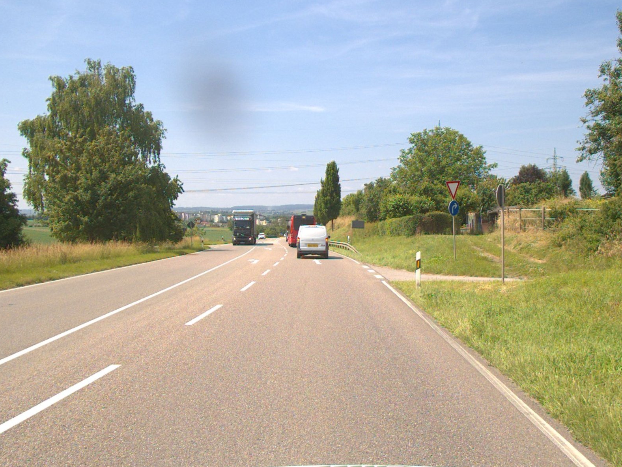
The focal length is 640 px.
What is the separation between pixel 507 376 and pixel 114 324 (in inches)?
262

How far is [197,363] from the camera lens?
7.50 m

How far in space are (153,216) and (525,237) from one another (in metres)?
30.6

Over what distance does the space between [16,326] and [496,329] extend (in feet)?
25.1

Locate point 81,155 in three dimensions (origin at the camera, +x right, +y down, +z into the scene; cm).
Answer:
(-1507, -488, 4221)

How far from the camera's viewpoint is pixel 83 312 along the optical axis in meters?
12.4

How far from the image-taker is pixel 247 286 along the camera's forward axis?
59.3ft

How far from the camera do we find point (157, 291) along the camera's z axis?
17.1 meters

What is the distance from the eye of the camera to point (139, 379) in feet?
21.9

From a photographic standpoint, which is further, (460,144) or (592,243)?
(460,144)

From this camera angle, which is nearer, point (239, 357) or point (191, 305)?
point (239, 357)

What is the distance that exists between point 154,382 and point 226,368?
0.93 metres

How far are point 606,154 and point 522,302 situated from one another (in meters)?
15.0

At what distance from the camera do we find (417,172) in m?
75.4

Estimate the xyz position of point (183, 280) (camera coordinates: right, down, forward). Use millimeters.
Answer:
(-4063, 1441, 20502)

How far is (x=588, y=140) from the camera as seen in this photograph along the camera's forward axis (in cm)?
2554

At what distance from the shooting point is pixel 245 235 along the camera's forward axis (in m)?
76.6

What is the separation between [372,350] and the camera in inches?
333

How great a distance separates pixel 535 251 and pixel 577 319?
59.7ft

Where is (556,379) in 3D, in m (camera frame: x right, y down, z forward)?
(2.34, 1.33, 6.01)

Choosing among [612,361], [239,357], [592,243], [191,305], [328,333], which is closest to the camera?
[612,361]

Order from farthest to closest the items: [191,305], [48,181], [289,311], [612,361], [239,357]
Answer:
[48,181] → [191,305] → [289,311] → [239,357] → [612,361]

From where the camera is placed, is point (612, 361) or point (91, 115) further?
point (91, 115)
